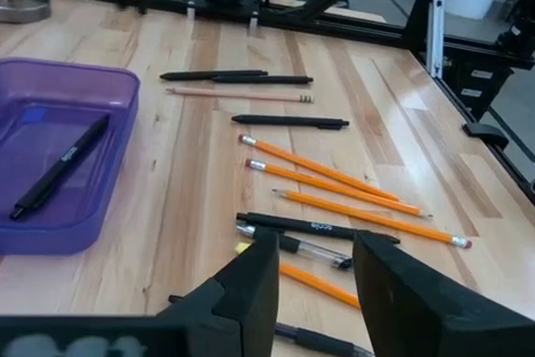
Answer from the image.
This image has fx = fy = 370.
I need the approach-axis distance from the fingertips to the black pen at (37,196).
Answer:
15.8 cm
quick check: the black pen at (37,196) left or right of the tool tip
Answer:
Left
How far ahead along the tool axis is the orange pencil at (325,170) from the TCP?
Answer:
26.5 cm
am i left of the orange pencil at (325,170)
Return a boolean.
Answer:
True
